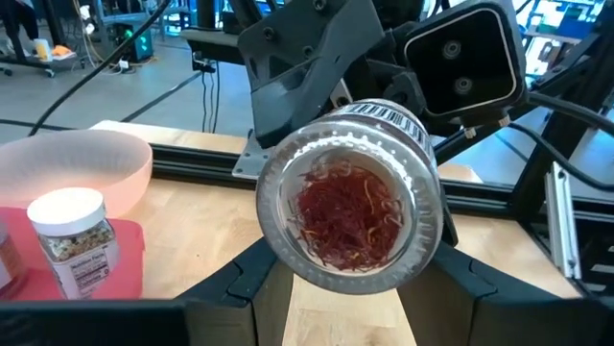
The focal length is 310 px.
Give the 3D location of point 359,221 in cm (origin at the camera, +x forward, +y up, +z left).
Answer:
(6.8, -1.0, -1.1)

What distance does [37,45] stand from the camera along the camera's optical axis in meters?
3.156

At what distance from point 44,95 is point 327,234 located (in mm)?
3689

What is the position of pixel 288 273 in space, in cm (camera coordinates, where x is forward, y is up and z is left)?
(8.9, -2.8, 0.6)

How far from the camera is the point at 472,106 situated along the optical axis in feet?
0.519

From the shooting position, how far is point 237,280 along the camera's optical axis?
6.5 centimetres

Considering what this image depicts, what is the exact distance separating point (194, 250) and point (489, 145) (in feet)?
10.971

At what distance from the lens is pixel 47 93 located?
2827 millimetres

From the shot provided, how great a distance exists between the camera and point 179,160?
1.588 ft

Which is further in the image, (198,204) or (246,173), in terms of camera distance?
(246,173)

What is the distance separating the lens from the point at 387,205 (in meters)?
0.066

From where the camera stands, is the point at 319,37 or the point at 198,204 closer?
the point at 319,37

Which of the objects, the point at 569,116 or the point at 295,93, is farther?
the point at 569,116

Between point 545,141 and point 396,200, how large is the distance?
0.455 meters

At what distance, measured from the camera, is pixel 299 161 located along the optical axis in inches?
2.64

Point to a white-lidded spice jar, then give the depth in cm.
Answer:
(72, 240), 22.2 cm

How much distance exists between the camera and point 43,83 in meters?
3.039

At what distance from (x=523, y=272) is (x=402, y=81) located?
356 millimetres
